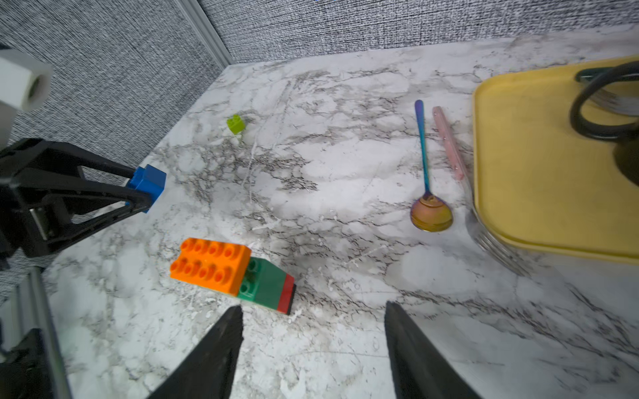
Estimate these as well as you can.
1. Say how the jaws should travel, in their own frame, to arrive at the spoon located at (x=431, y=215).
You'd move 12.3 cm to the right, 3.5 cm down and 13.7 cm forward.
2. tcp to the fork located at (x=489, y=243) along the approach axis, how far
The fork located at (x=489, y=243): 10.6 cm.
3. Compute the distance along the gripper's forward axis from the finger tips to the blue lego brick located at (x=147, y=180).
About 13.8 cm along the axis.
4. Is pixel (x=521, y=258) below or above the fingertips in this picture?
Pixel (x=521, y=258) appears above the fingertips in the picture.
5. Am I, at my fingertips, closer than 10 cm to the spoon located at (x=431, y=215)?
No.
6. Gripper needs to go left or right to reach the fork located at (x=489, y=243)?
Confirmed: right.
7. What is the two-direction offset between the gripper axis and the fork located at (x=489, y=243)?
The alignment correction needed for the fork located at (x=489, y=243) in the gripper's own frame is 16.4 cm to the right and 4.4 cm down.
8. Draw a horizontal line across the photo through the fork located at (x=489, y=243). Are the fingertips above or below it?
The fingertips appear below the fork located at (x=489, y=243) in the photo.
